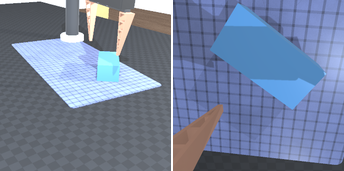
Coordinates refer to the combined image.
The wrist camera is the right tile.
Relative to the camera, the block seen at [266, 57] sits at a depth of 168 mm.
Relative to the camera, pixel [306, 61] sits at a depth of 163 mm.
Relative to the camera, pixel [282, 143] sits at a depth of 254 mm.
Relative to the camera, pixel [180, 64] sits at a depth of 230 mm.
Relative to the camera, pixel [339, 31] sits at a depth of 187 mm.
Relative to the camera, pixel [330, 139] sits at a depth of 240 mm.
